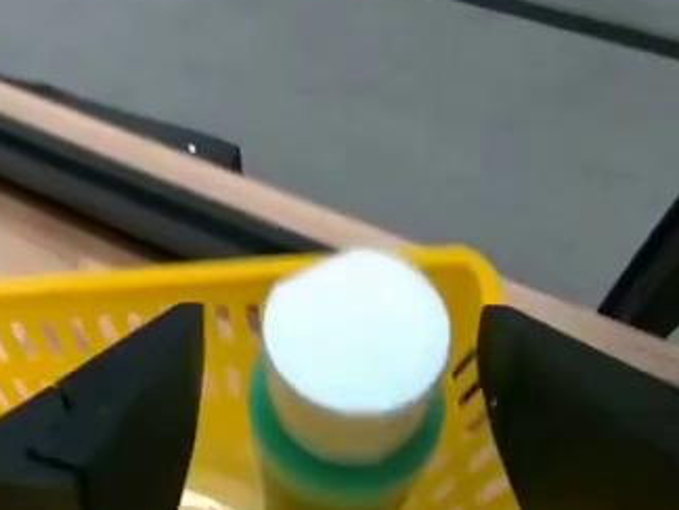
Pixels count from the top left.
How far from the tips of my gripper is the white cap @ x=346, y=385?

18 mm

